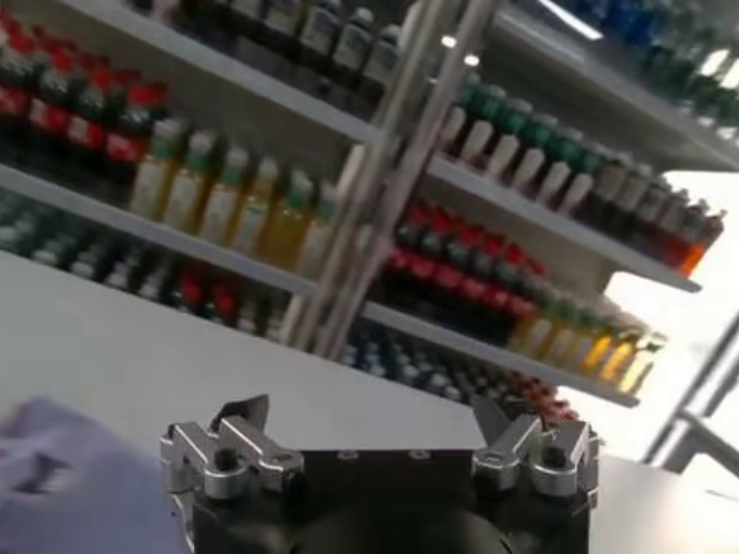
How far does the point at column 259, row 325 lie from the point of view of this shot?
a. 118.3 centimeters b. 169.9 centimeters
a
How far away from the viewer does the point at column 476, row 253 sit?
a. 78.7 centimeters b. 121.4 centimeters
b
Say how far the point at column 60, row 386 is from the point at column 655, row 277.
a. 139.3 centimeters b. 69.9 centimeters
a
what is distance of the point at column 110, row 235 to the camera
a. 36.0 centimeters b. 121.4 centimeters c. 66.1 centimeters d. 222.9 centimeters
b
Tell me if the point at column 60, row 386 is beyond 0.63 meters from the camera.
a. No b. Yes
a
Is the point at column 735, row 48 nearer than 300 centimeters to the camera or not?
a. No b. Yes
b
